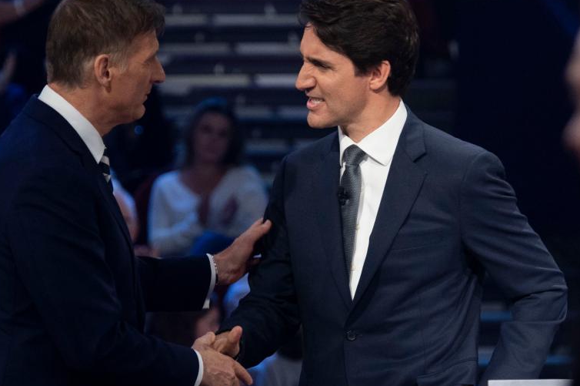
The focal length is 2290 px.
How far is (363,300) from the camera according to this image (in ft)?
16.8

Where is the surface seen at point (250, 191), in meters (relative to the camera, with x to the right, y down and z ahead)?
(-0.19, -0.01, 11.08)

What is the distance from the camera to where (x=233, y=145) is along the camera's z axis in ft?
36.7

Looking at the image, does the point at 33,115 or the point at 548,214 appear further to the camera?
the point at 548,214

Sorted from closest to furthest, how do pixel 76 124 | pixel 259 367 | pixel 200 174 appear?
1. pixel 76 124
2. pixel 259 367
3. pixel 200 174

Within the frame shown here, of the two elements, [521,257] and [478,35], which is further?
[478,35]

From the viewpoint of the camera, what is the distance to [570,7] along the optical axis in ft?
38.8

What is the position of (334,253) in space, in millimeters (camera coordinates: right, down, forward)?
(101, 137, 5242)

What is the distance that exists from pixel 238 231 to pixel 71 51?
19.6 feet

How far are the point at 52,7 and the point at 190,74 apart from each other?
1.77m

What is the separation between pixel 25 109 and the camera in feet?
16.8

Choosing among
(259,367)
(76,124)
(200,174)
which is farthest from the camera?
(200,174)

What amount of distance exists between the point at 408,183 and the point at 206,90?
9573 millimetres

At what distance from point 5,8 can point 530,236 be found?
9.24 metres

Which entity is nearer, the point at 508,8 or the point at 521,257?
the point at 521,257

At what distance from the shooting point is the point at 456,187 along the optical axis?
16.9 feet

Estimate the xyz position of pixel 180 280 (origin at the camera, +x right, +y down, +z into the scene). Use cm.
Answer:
(-29, 23, 604)

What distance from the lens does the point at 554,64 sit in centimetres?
1195

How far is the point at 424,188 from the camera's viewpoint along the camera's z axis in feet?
17.1

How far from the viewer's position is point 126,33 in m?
5.12

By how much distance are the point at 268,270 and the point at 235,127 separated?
216 inches

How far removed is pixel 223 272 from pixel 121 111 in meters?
1.02

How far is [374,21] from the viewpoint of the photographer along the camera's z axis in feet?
17.5
